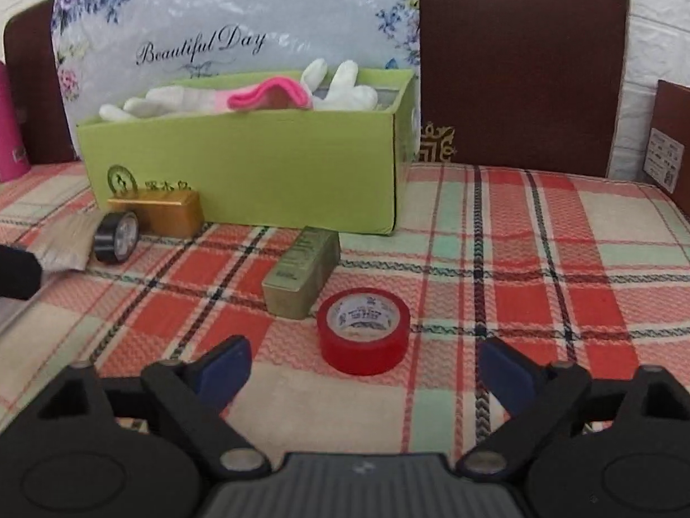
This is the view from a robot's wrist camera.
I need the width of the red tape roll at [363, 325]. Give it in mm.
Looks like 43 millimeters.

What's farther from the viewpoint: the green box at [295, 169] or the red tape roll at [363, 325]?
It's the green box.

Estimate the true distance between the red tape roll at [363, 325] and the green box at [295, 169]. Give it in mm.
About 123 millimeters.

